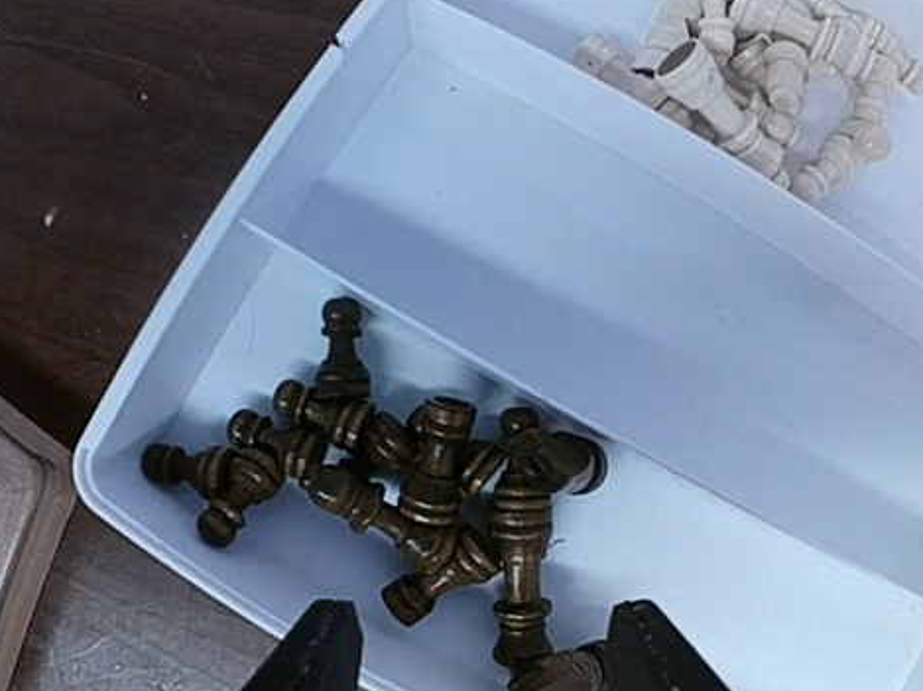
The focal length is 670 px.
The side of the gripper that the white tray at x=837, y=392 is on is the right.
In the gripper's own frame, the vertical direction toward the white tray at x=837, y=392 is down.
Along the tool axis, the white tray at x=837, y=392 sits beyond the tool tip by 0.096 metres.
